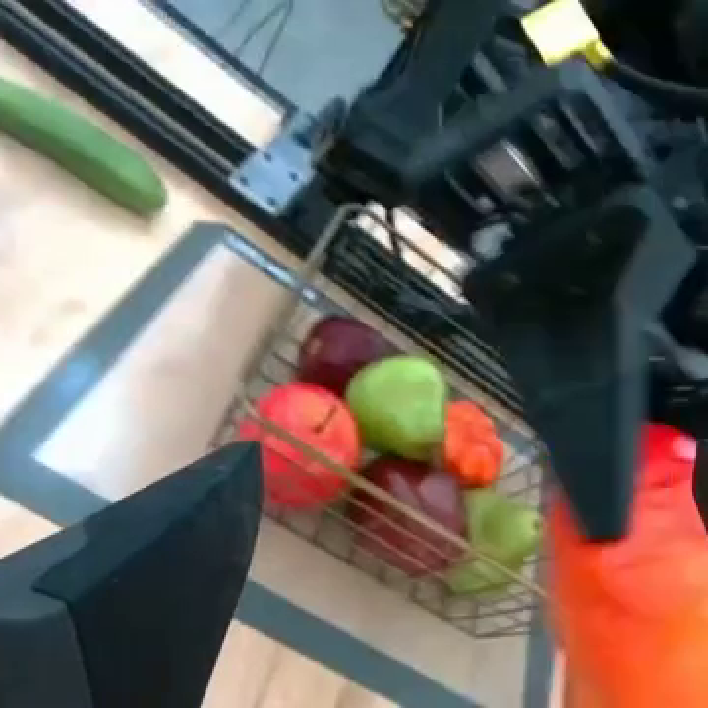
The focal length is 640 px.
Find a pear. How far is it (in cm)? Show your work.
Location: (398, 390)
Edges: (390, 453), (401, 356)
Span in pixels = sqrt((401 - 390)^2 + (453 - 356)^2) = 98 px
Actual span ≈ 6.9 cm
Depth = focal length * actual span / span in pixels = 640 * 6.9 / 98 = 45.1 cm
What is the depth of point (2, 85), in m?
0.453
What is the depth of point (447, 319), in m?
0.609
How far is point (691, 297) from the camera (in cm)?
19.9
